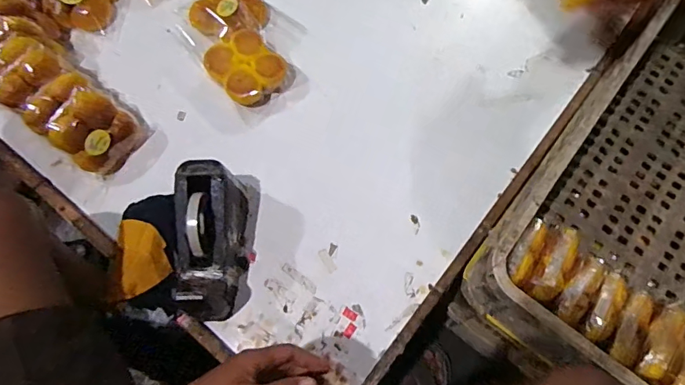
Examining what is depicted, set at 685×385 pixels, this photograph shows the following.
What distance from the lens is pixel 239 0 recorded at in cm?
78.8

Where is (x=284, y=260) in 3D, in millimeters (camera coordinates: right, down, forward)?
(-86, 101, 693)

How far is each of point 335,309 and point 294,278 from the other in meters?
0.076

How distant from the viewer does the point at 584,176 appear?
0.727m

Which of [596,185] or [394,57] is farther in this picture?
[394,57]

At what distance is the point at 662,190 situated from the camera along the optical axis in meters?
0.721

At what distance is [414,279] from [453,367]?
294 millimetres

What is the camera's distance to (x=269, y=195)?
2.382ft

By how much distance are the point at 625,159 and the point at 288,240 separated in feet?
1.790

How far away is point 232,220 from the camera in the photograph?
25.27 inches

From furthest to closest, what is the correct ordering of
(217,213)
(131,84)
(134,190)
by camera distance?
1. (131,84)
2. (134,190)
3. (217,213)

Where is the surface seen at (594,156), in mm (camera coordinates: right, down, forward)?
(402, -57, 740)

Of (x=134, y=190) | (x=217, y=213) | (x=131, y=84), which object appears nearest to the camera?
(x=217, y=213)

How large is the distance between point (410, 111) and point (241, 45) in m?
0.293

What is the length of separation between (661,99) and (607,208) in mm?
229

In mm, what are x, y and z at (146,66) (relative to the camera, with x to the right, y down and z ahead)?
(-335, -215, 793)

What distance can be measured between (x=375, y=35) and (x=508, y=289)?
1.631 feet

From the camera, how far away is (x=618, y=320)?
55.7cm

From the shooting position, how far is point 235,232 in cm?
64.5

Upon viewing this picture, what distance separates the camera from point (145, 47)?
0.804m

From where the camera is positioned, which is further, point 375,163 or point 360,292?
point 375,163

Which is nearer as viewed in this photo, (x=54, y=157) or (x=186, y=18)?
(x=54, y=157)

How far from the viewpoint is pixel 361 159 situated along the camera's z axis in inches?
29.31
